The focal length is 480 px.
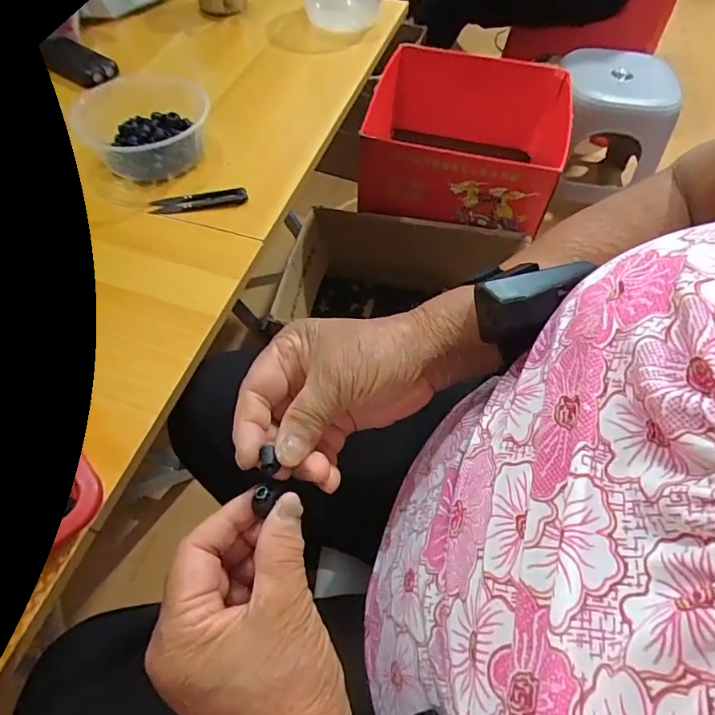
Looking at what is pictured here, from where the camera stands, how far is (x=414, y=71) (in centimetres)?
100.8

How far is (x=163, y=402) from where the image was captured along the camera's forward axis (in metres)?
0.39

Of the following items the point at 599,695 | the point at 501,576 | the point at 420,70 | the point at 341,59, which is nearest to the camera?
the point at 599,695

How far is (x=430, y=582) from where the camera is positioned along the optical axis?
24.0 centimetres

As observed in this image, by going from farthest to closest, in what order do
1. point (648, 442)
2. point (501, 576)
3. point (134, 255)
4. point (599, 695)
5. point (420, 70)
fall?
1. point (420, 70)
2. point (134, 255)
3. point (501, 576)
4. point (648, 442)
5. point (599, 695)

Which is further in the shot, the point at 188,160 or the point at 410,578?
the point at 188,160

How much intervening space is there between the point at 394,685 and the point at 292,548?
10.1 centimetres

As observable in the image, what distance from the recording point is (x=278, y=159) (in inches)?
38.07

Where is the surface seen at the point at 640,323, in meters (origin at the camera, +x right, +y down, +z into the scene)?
(0.100, -0.012, 0.170)

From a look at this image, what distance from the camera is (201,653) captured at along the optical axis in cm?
19.9

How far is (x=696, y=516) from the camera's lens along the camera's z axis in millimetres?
132

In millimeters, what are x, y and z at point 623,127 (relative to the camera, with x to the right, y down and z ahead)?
(606, -526, 1094)

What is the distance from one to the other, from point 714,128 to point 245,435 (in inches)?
97.08

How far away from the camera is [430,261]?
101.0 centimetres

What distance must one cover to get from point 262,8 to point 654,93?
0.86 metres

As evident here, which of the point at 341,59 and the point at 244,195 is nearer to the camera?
the point at 244,195

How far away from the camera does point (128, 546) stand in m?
0.80

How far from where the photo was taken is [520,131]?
42.86 inches

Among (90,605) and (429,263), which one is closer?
(90,605)

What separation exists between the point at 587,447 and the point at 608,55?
1314 millimetres

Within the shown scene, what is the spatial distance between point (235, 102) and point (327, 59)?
0.19 meters

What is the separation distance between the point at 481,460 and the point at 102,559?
0.77 metres

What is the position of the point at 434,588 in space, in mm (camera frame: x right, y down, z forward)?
(38, 114, 237)
